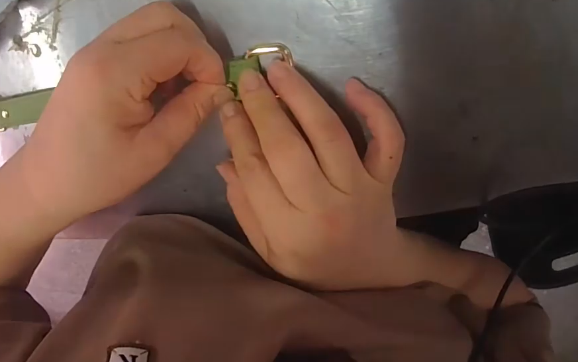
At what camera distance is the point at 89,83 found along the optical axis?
17.0 cm

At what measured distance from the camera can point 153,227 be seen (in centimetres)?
28.8

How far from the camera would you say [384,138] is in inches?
8.57

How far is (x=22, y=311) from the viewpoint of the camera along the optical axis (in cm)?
23.2

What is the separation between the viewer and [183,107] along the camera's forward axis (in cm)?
20.9

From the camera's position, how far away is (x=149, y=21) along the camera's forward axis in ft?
0.627

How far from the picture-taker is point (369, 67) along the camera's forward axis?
0.226 meters

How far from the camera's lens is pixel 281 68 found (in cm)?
22.1

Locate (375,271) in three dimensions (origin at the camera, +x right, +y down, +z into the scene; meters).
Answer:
(0.056, 0.057, 0.250)

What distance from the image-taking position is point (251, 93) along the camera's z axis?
0.729 ft
